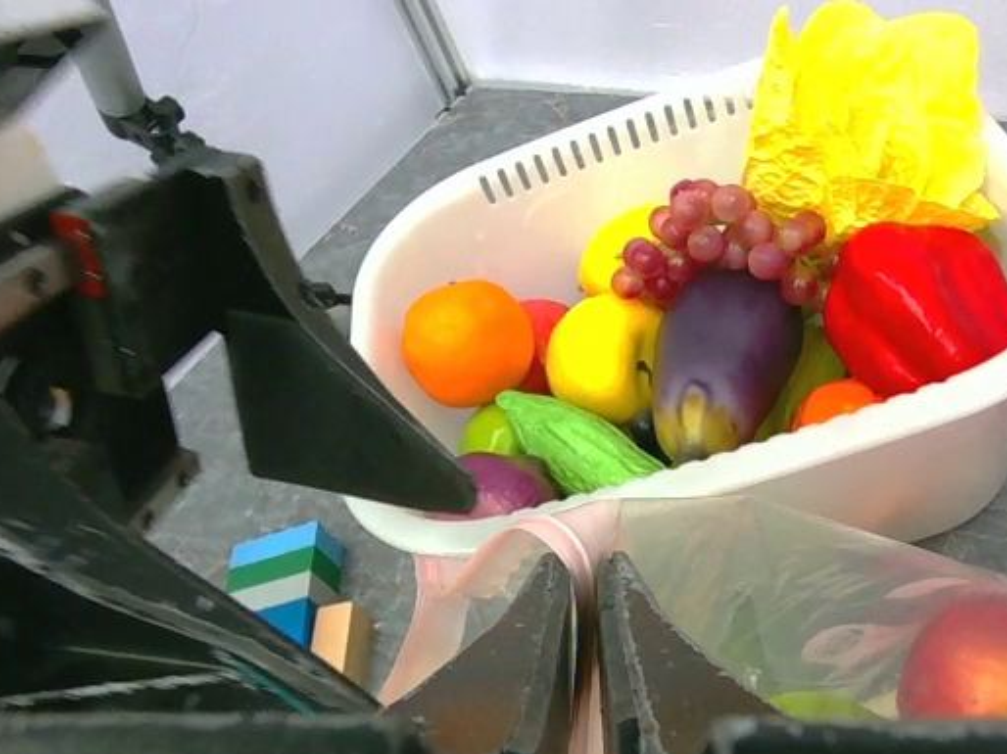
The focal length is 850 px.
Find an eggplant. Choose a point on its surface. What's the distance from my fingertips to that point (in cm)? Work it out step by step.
Where the fingertips would meet: pixel (584, 568), depth ≈ 15.0 cm
Eggplant: pixel (733, 331), depth ≈ 40.5 cm
Ahead = object depth − fingertip depth = 40.5 − 15.0 = 25.5 cm
Right of the fingertips ≈ 6.9 cm
Down from the fingertips ≈ -8.4 cm
Distance = √(ahead² + right² + down²) = √(25.5² + 6.9² + (-8.4)²) = 27.7 cm
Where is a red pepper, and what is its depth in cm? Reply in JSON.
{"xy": [923, 318], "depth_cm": 34.6}
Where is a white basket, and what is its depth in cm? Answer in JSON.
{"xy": [894, 471], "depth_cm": 35.9}
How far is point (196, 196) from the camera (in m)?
0.22
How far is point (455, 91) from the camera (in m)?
0.97
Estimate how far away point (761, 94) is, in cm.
40.7
